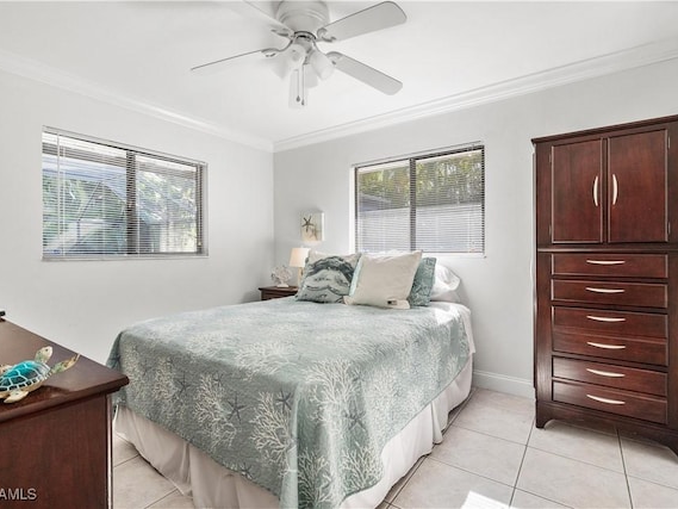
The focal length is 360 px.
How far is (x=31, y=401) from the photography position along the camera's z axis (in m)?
0.66

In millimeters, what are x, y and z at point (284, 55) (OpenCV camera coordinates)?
(-340, -1228, 2247)

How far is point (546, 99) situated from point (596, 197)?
3.49 feet

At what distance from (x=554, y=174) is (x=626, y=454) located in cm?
163

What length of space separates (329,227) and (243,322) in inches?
81.4

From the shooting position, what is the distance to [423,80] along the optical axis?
281cm

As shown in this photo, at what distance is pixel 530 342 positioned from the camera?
2.83 meters

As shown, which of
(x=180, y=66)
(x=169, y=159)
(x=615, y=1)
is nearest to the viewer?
(x=615, y=1)

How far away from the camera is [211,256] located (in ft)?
12.4

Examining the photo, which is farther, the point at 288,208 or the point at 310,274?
the point at 288,208

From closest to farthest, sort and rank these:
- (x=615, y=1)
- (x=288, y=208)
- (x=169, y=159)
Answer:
(x=615, y=1) < (x=169, y=159) < (x=288, y=208)

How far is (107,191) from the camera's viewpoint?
10.2ft

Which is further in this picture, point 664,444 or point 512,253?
point 512,253

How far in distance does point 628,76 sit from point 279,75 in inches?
93.3

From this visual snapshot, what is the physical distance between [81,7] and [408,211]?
9.06ft

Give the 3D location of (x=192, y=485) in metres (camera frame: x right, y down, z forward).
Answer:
(-0.65, 1.03, 1.62)

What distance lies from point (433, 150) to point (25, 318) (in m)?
3.44

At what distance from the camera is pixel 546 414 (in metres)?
2.29

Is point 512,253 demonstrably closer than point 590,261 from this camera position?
No

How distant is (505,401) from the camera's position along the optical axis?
278cm

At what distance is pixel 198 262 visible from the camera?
12.0 feet

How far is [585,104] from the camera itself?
2.63 m

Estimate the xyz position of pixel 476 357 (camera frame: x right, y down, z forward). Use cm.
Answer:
(116, 87, 309)
